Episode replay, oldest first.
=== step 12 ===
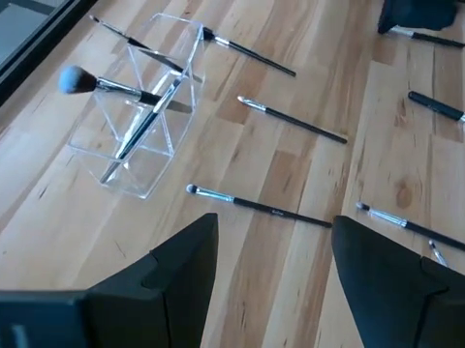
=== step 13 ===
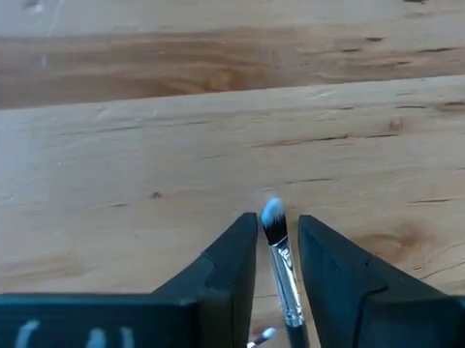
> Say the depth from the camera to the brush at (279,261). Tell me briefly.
Looks like 10.4 centimeters.
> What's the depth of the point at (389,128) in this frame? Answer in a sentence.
It's about 9.1 centimeters away.
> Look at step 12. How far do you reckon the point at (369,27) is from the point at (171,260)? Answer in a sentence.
That's roughly 51.6 centimeters.
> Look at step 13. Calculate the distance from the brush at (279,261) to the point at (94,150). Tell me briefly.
Close to 6.6 centimeters.
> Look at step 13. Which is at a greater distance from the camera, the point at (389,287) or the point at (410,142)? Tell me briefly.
the point at (410,142)
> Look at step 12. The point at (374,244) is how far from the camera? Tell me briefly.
Around 8.0 centimeters.
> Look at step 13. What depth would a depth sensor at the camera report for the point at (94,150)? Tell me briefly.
Looks like 8.7 centimeters.
